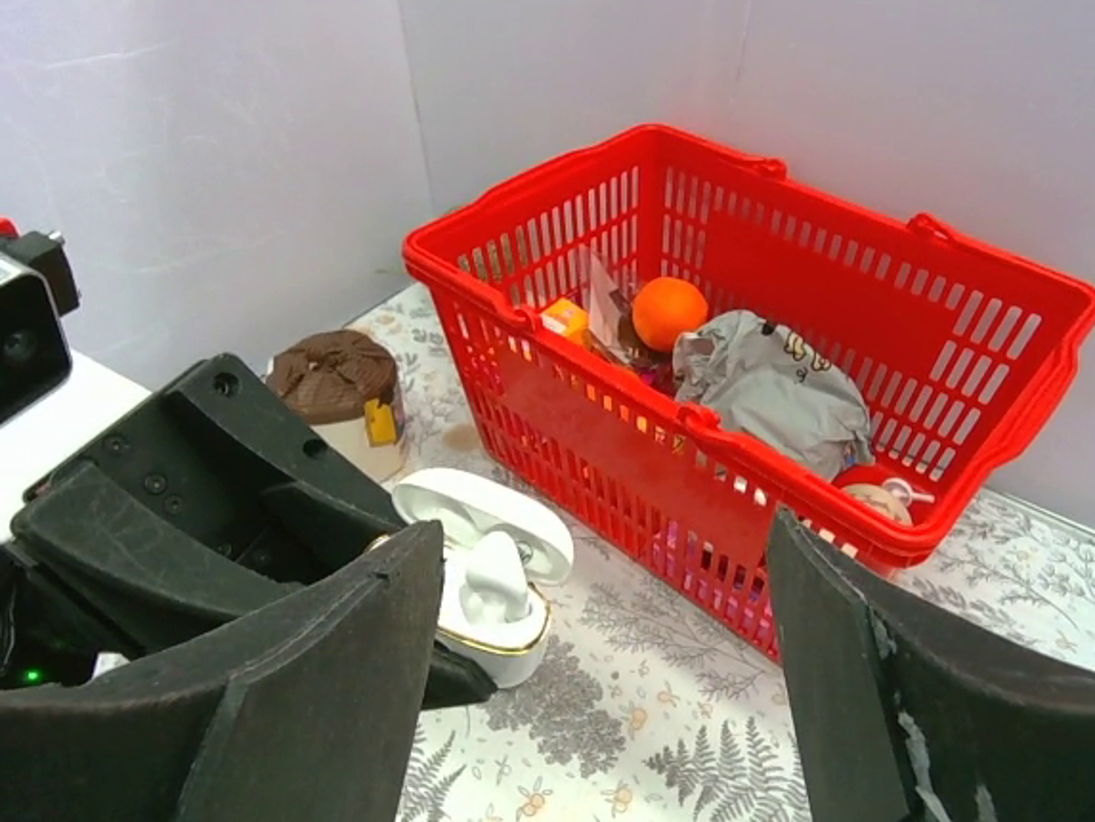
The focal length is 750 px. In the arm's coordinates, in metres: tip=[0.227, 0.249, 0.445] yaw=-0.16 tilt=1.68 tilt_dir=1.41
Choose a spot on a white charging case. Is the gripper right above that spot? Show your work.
White charging case: pixel (493, 618)
Going straight down, the gripper lands: below the picture
Offset right in the picture ≈ -0.028 m
Offset up in the picture ≈ 0.013 m
Picture right, in the arm's axes = (cos(yaw), sin(yaw)) = (cos(-0.16), sin(-0.16)) = (0.987, -0.159)
Picture up, in the arm's axes = (-sin(yaw), cos(yaw)) = (0.159, 0.987)
Move = offset right · picture right + offset up · picture up = -0.028 · (0.987, -0.159) + 0.013 · (0.159, 0.987) = (-0.026, 0.017) m
Target = tip + move = (0.227, 0.249) + (-0.026, 0.017) = (0.201, 0.266) m
Distance to move = √((-0.026)² + 0.017²) = 0.031 m
Lined up (within 0.02 m)? 0.031 ≥ 0.02, so no
